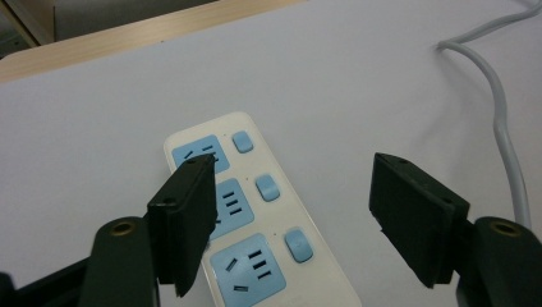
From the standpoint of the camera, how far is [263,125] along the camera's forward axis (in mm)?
251

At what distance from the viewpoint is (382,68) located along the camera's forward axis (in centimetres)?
29.7

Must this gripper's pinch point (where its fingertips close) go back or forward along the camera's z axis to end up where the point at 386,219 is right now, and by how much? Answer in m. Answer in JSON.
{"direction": "back", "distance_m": 0.020}

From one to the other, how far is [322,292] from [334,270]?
13 millimetres

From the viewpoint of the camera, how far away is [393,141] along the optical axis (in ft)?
0.788

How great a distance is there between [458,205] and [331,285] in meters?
0.101

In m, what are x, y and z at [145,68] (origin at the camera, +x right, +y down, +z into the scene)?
(-0.137, -0.093, 0.300)

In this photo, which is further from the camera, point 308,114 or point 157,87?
point 157,87

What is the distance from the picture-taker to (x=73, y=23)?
1.492 metres

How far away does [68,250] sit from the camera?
7.50 inches

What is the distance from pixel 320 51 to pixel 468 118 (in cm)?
16.3

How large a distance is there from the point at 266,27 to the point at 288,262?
285 millimetres

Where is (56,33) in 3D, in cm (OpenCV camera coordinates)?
(-112.0, -62.7, 143.9)

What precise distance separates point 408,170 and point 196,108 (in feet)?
0.713

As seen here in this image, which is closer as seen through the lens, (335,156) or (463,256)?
(463,256)

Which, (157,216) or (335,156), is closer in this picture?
(157,216)

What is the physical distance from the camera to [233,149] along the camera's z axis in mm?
202

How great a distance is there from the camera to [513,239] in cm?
6.1

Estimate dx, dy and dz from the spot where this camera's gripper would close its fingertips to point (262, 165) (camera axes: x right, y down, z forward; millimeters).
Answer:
(-15, 1, 79)

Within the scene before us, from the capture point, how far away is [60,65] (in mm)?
336

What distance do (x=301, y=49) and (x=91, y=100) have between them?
0.226 meters

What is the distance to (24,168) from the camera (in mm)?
229

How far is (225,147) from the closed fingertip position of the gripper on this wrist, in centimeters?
10.0

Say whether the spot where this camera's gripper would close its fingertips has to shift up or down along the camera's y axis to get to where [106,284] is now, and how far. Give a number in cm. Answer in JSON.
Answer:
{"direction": "down", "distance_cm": 1.7}

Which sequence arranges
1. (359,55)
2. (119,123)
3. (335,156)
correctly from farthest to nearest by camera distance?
(359,55) → (119,123) → (335,156)

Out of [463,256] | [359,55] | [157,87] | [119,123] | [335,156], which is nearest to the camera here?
[463,256]

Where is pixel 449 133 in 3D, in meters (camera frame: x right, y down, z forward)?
(0.159, -0.018, 0.247)
